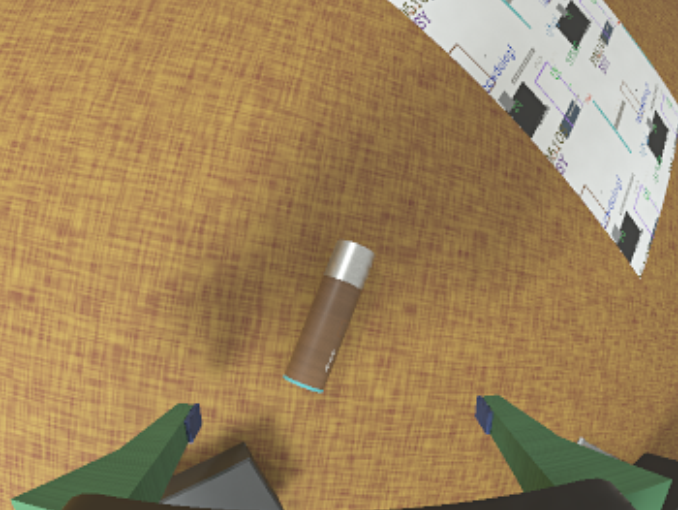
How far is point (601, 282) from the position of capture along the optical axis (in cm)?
26.1

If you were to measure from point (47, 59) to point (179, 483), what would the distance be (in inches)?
7.93

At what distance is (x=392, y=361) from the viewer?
20.6 centimetres

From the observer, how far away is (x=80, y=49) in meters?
0.167

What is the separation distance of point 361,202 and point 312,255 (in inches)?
1.37

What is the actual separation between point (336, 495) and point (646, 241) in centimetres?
28.9

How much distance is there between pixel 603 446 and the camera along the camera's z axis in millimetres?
256

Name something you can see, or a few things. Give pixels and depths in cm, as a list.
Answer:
- battery [330,317]: 17.9 cm

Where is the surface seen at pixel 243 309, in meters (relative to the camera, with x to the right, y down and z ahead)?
(-0.042, 0.023, 0.185)

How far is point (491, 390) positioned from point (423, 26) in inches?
8.35

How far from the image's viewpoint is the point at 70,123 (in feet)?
0.541

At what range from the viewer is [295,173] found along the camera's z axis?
0.198 m

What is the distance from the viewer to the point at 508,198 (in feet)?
0.779

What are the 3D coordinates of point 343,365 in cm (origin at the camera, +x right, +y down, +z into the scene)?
(0.2, 5.1, 19.8)

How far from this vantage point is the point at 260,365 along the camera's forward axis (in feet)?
0.610
